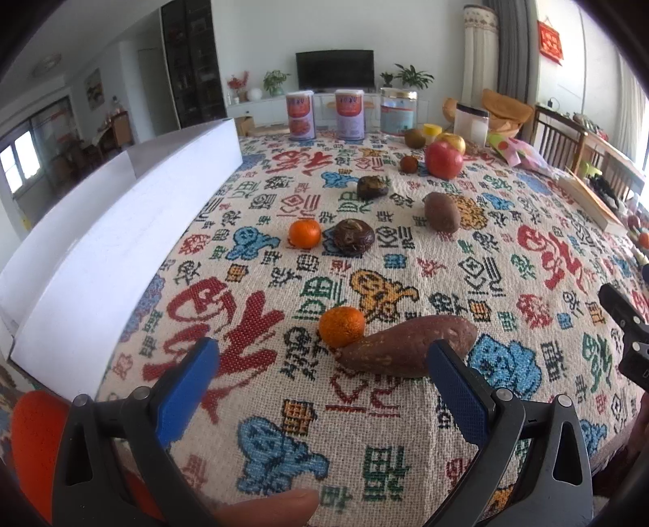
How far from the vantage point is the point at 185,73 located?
6.775ft

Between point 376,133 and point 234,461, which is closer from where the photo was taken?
point 234,461

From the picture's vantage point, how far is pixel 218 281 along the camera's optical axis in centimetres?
22.5

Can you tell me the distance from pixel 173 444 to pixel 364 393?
138 mm

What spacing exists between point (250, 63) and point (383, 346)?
3240mm

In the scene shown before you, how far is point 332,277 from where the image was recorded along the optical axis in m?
0.221

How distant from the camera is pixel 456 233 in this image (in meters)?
0.254

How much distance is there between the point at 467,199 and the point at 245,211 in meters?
0.311

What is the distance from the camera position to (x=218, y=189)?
36.6 cm

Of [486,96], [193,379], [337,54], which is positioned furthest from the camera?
[337,54]

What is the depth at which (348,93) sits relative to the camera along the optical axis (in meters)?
0.425

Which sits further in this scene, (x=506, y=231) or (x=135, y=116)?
(x=135, y=116)

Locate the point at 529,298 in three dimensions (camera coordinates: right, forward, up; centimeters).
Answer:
(20.4, 18.2, -3.0)

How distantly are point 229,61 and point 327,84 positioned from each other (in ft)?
4.032

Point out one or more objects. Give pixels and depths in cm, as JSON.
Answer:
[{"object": "stubby sweet potato", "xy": [441, 211], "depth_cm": 23.8}, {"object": "long white box", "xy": [121, 226], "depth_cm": 18.1}, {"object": "red apple", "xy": [444, 159], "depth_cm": 32.9}, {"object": "long sweet potato", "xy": [410, 345], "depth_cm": 13.2}, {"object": "patterned tablecloth", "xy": [365, 465], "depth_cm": 11.2}]

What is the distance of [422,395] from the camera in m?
0.139

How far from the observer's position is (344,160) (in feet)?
1.365

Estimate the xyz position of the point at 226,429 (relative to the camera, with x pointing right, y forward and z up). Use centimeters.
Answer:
(-6.1, 13.1, -10.5)
